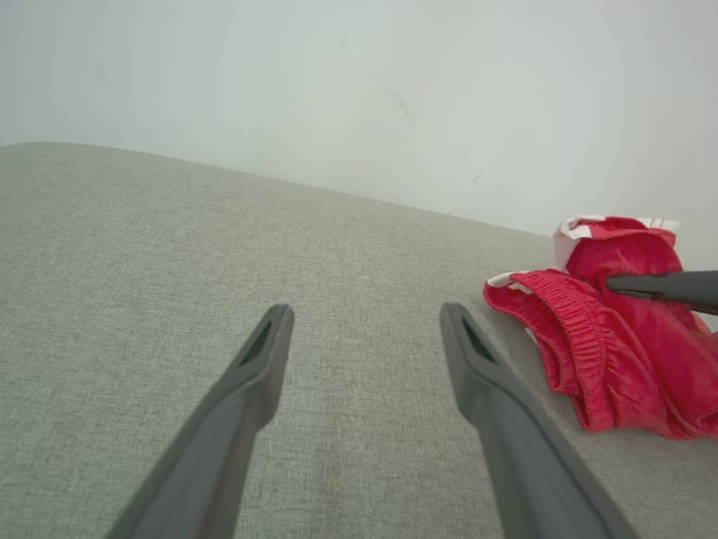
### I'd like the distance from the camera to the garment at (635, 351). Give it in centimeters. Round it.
Somewhere near 19 cm.

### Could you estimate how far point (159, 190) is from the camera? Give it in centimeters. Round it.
Point (159, 190) sits about 31 cm away.

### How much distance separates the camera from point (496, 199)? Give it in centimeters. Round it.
Looks like 63 cm.

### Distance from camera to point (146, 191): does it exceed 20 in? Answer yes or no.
No.

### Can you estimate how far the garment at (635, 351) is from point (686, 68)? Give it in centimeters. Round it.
approx 60 cm

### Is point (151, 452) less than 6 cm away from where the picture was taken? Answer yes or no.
No.

